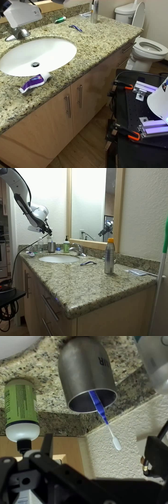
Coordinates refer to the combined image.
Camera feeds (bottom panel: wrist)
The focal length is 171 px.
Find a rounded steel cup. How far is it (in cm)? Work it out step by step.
Pixel: (85, 370)
Edges: (60, 380), (111, 368)
Apparent span = √((111 − 60)² + (380 − 368)²) = 52 px
True span ≈ 8.4 cm
Distance = focal length × true span ÷ apparent span = 171 × 8.4 ÷ 52 = 27.6 cm
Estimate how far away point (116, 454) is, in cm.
46.6
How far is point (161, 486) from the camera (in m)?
0.09
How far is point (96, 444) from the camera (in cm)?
53.6
